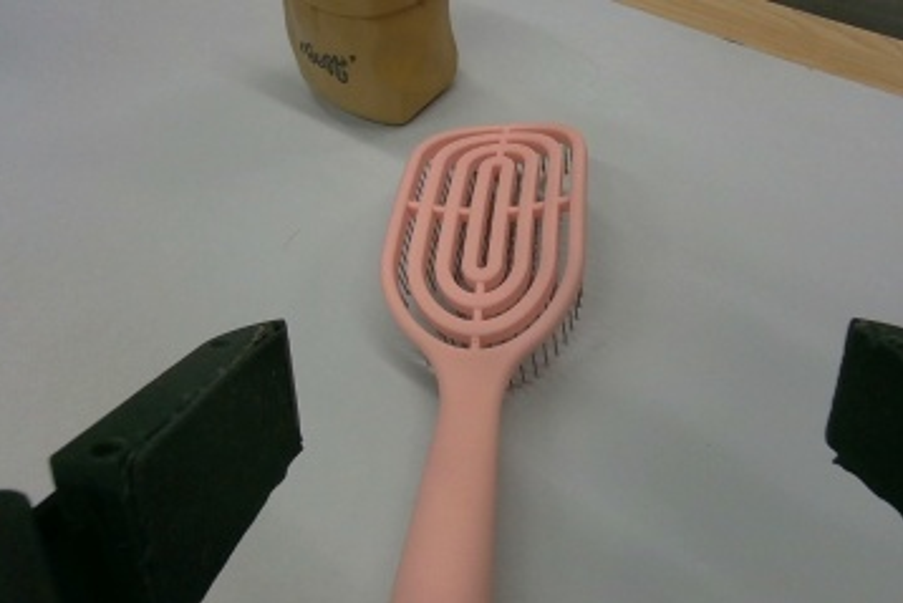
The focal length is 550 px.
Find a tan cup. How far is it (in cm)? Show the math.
Position in the image: (372, 56)
Endpoints: (298, 63), (457, 63)
Span in pixels = 457 − 298 = 159 px
True span ≈ 7.8 cm
Distance from the camera = focal length × true span / span in pixels = 550 × 7.8 / 159 = 27.0 cm
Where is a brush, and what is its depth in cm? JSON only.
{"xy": [490, 253], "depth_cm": 19.6}
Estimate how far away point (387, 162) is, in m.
0.27
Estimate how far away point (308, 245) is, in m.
0.24
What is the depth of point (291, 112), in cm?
28.9
